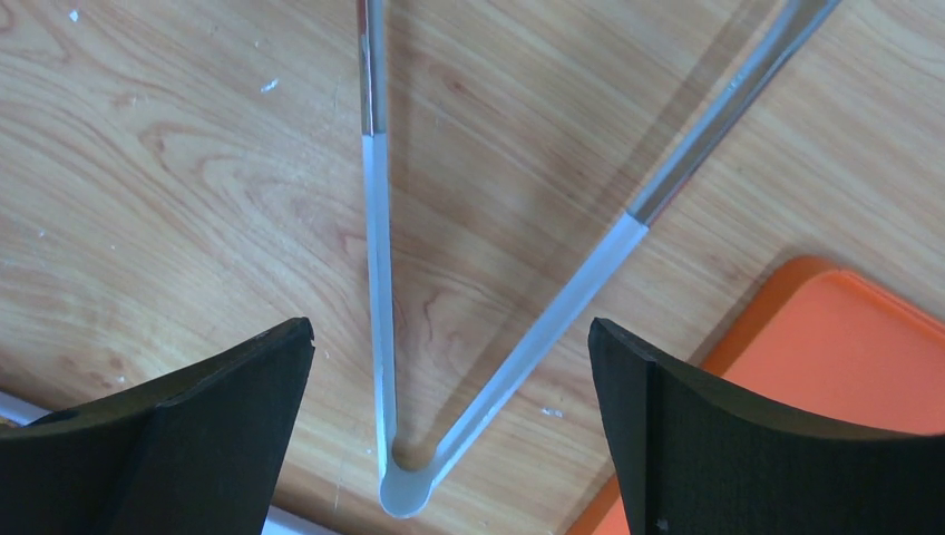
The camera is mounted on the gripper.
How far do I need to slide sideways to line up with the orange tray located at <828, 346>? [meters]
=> 0.154 meters right.
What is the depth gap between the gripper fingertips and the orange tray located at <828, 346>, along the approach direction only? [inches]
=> 0.8 inches.
